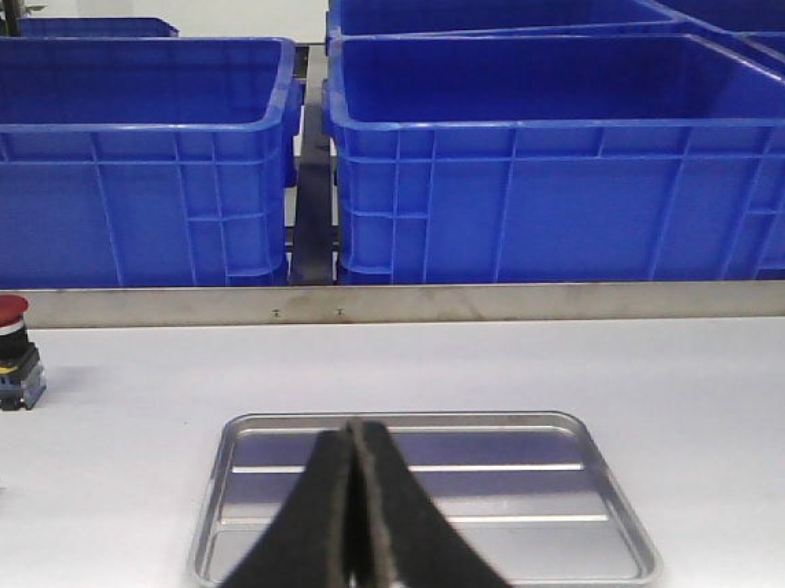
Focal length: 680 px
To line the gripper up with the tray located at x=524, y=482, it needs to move 10 cm to the right.
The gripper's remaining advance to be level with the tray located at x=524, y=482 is 24 cm.
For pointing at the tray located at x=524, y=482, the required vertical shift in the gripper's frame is down.
